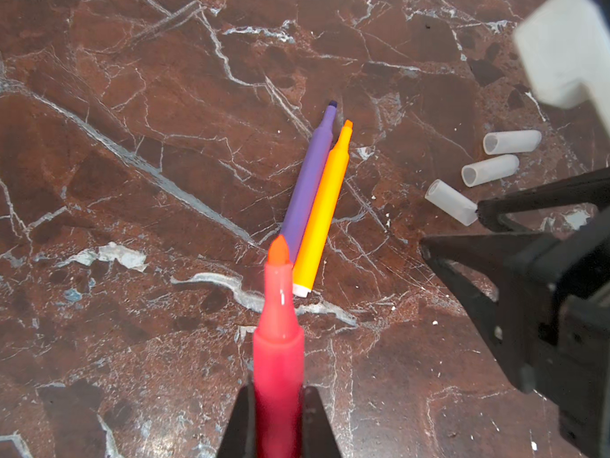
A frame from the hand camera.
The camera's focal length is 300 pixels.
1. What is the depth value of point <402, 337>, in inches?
8.3
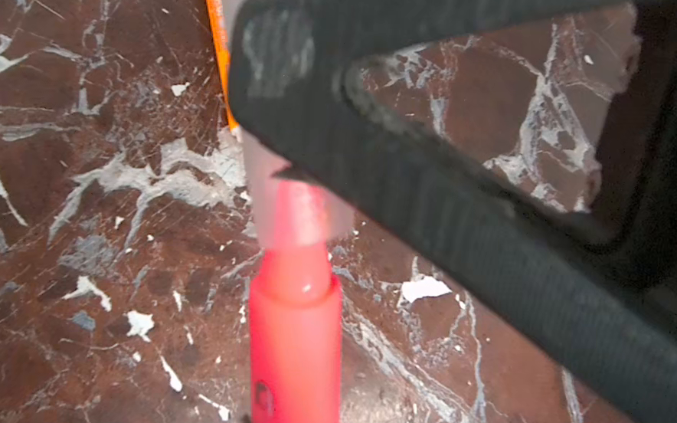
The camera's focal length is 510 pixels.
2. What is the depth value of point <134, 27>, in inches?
8.6
